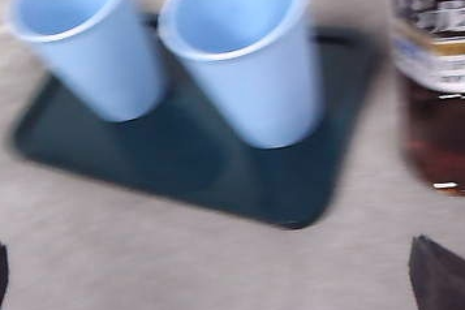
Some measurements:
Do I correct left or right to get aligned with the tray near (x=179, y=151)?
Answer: Should be left.
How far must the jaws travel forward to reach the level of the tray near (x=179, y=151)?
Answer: I'd say 27.6 cm.
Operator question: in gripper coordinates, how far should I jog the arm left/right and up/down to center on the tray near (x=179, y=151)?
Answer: It's 2.1 cm left and 10.2 cm down.
